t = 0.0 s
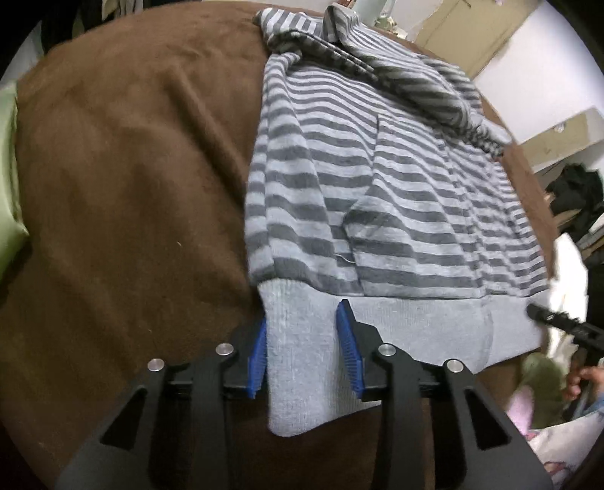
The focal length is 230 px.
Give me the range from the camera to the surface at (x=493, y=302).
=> about 17.0cm
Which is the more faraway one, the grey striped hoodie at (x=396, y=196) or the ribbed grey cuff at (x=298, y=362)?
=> the grey striped hoodie
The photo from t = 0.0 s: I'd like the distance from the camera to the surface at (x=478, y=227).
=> about 20.2cm
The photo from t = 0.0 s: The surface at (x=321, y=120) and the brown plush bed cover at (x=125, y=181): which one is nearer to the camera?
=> the brown plush bed cover at (x=125, y=181)
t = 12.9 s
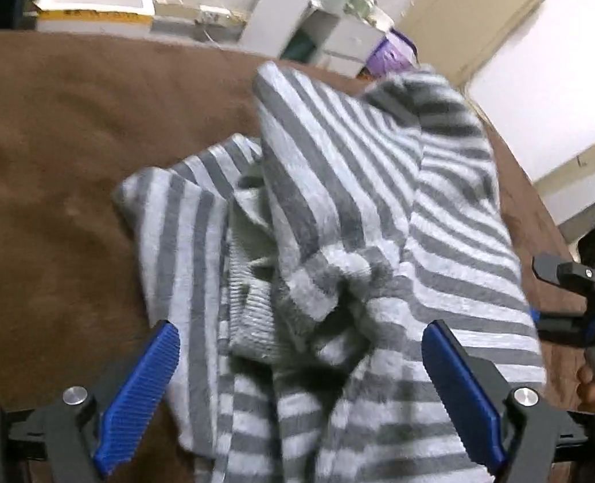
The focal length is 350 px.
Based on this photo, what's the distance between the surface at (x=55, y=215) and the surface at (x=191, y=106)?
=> about 13.9cm
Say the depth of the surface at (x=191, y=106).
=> about 25.1cm
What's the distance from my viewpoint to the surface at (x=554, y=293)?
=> about 48.0cm
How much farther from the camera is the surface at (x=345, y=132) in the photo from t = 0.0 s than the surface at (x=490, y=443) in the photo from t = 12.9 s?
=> 11.6cm
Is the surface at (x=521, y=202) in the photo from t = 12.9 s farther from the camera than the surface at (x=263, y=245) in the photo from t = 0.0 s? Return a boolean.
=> true
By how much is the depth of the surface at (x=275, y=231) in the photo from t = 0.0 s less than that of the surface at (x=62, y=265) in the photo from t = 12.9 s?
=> 2.7cm
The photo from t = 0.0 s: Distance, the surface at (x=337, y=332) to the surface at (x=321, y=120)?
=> about 16.4cm
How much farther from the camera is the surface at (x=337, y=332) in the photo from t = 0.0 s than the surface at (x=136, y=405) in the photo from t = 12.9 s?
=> 4.1cm
